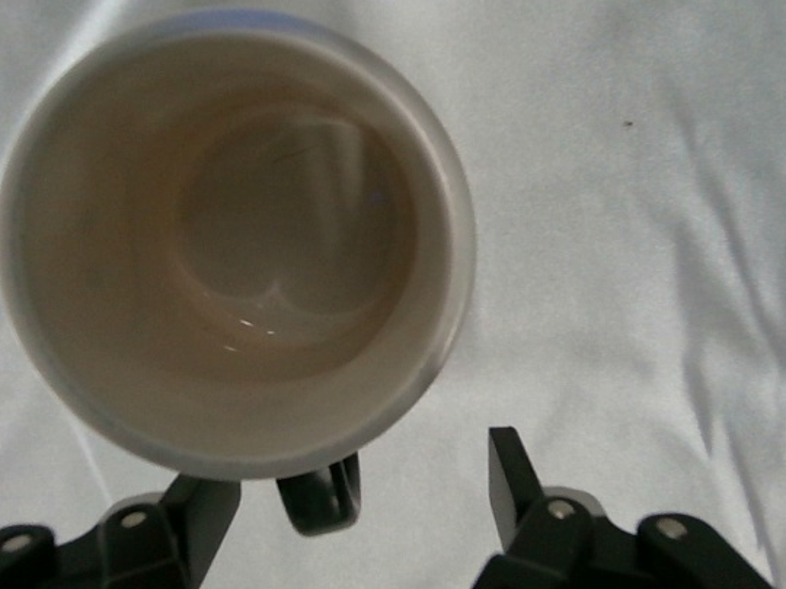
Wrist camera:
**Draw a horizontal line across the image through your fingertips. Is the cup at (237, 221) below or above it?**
In the image, the cup at (237, 221) is above the fingertips.

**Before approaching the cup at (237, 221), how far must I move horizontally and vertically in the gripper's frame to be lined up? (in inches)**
To center the cup at (237, 221) on the tool axis, the gripper moves 1.7 in left and 2.5 in up.

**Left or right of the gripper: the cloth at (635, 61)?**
From the hand's current position, the cloth at (635, 61) is to the right.

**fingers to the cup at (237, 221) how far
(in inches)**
The gap from the gripper tips to the cup at (237, 221) is around 3.3 in.

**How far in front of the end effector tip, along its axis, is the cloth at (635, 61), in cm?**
Along the gripper's pointing direction, the cloth at (635, 61) lies ahead of the fingertips by 5.1 cm.

